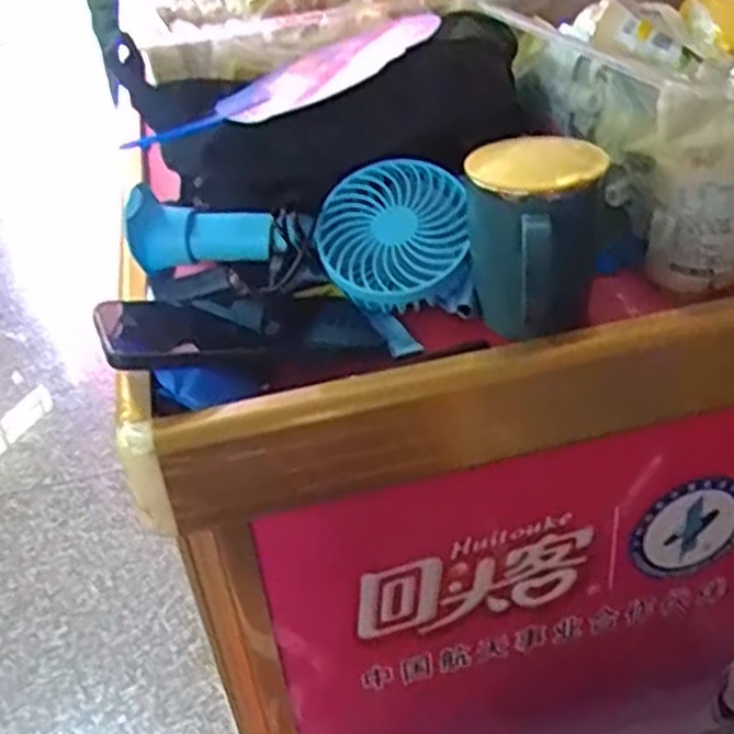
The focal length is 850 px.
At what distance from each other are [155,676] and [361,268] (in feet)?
2.587

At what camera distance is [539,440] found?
49.6 centimetres

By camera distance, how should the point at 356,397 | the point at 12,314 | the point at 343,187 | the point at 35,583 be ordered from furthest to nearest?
the point at 12,314, the point at 35,583, the point at 343,187, the point at 356,397

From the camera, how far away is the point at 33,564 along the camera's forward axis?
50.30 inches

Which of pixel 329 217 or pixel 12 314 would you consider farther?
pixel 12 314

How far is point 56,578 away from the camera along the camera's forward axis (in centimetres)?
124.8

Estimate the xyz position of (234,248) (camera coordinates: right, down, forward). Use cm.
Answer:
(-8.7, -7.8, 55.9)

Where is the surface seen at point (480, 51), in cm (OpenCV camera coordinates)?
(7.6, -21.3, 57.0)

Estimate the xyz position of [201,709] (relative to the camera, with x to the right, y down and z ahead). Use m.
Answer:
(-0.208, 0.429, 1.079)

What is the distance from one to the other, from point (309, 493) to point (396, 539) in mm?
81

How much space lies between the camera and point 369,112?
53.2 centimetres

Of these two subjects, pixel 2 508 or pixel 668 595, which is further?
pixel 2 508

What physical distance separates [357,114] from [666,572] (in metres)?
0.381

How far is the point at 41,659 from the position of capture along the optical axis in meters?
1.145

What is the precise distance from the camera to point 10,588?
1.244m

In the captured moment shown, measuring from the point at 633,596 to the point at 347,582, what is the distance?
0.718 feet

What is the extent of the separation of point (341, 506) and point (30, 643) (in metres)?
0.852

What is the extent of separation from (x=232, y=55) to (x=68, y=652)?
85.0 cm

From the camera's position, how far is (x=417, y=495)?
1.649 feet

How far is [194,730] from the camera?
3.460ft

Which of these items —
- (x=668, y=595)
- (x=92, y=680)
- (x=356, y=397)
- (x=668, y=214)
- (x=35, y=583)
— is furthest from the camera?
(x=35, y=583)

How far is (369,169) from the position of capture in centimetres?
55.8

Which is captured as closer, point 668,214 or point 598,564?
point 668,214
